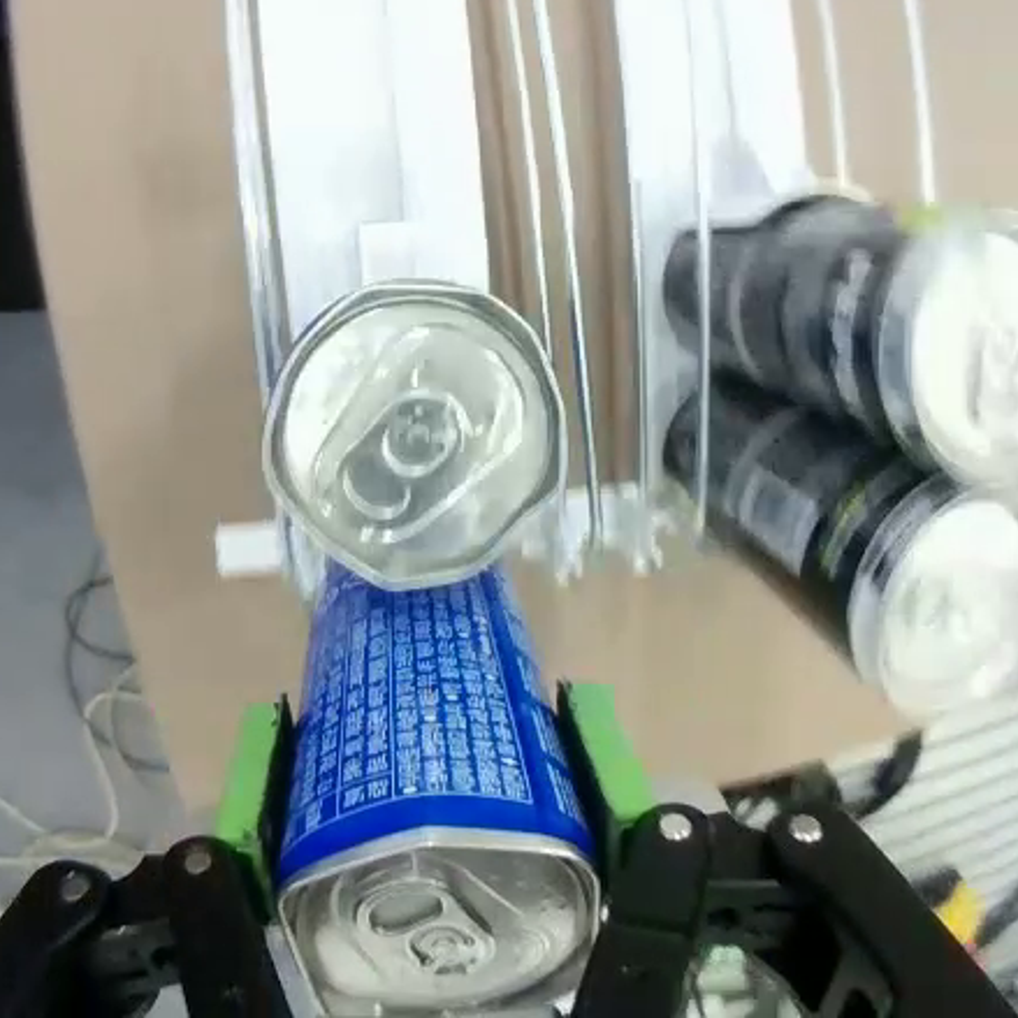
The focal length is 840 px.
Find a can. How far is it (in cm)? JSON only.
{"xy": [434, 861], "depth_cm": 10.7}
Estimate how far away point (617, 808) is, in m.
0.11
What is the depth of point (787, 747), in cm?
34.1
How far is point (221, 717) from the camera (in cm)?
31.7
